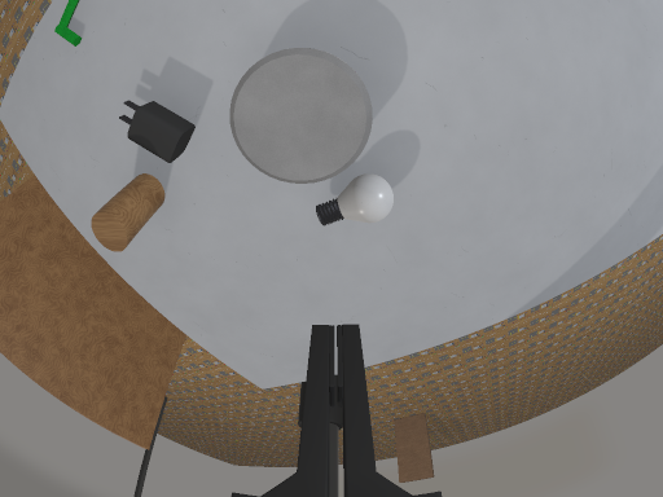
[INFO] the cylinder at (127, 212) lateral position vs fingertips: Left: 6 inches
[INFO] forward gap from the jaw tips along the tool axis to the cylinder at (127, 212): 4 inches
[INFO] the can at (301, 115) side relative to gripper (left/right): Left
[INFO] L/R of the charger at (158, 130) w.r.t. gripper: Left
